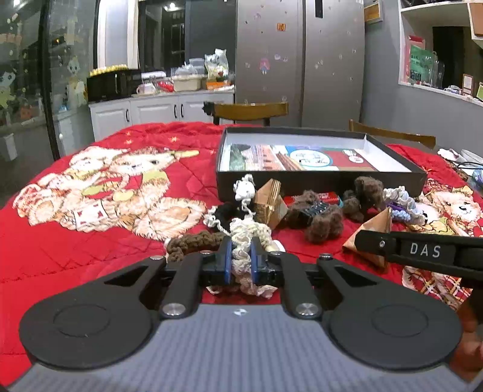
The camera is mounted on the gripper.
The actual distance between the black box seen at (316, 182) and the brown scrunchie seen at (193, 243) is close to one hundred sixty-three millimetres.
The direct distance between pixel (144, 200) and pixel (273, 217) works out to one hundred sixty-three millimetres.
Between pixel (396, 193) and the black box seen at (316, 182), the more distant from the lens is the black box seen at (316, 182).
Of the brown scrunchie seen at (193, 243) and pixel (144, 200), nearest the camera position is the brown scrunchie seen at (193, 243).
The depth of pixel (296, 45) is one thousand two hundred thirty-three millimetres.
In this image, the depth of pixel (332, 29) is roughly one thousand one hundred sixty-one millimetres.
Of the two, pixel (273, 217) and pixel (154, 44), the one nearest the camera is pixel (273, 217).
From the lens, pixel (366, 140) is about four hundred forty-nine millimetres away.
